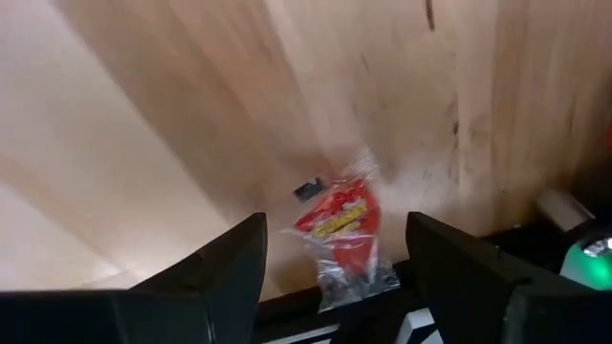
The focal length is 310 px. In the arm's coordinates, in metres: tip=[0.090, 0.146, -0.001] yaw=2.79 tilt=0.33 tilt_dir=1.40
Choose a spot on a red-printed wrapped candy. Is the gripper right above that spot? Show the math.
Red-printed wrapped candy: at (341, 225)
Where the gripper would land: (339, 208)
Gap right in the picture ≈ 0.002 m
Gap up in the picture ≈ -0.008 m
Picture right, in the arm's axes = (cos(yaw), sin(yaw)) = (cos(2.79), sin(2.79)) = (-0.939, 0.344)
Picture up, in the arm's axes = (-sin(yaw), cos(yaw)) = (-0.344, -0.939)
Move = gap right * picture right + gap up * picture up = 0.002 * (-0.939, 0.344) + (-0.008) * (-0.344, -0.939) = (0.001, 0.008) m
New position = tip + move = (0.090, 0.146) + (0.001, 0.008) = (0.091, 0.154) m
Distance to move = sqrt(0.001^2 + 0.008^2) = 0.008 m
Lined up (within 0.02 m)? 0.008 < 0.02, so yes
